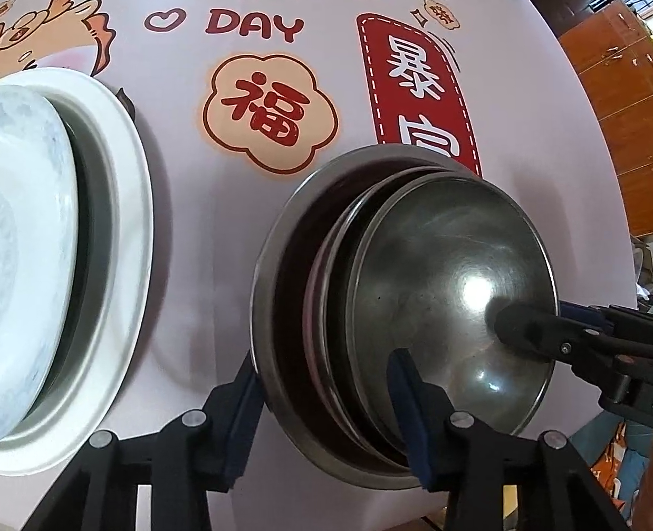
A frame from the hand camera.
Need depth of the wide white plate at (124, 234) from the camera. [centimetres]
Somewhere near 12.0 centimetres.

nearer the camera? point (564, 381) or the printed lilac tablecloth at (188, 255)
That would be the printed lilac tablecloth at (188, 255).

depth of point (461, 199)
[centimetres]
Close to 12.1 centimetres.

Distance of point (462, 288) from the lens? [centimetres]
Approximately 13.1 centimetres.

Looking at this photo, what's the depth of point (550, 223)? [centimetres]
26.0 centimetres or so.

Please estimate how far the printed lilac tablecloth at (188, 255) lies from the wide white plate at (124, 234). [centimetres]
~3.4 centimetres

